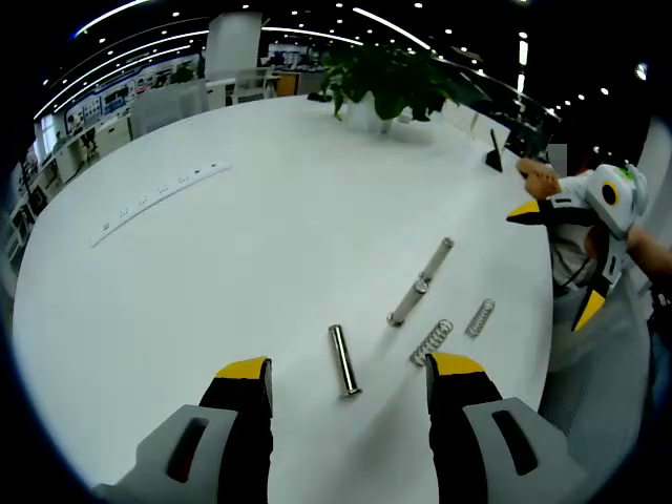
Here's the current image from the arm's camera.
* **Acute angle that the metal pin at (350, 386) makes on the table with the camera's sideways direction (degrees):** 76
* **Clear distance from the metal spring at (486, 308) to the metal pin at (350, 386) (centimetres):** 12.4
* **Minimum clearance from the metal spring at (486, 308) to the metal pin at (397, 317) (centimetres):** 7.4
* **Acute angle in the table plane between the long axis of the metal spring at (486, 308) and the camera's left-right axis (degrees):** 40
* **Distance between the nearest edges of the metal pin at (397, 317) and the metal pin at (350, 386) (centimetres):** 4.4
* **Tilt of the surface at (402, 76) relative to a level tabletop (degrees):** 85
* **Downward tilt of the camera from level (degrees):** 48
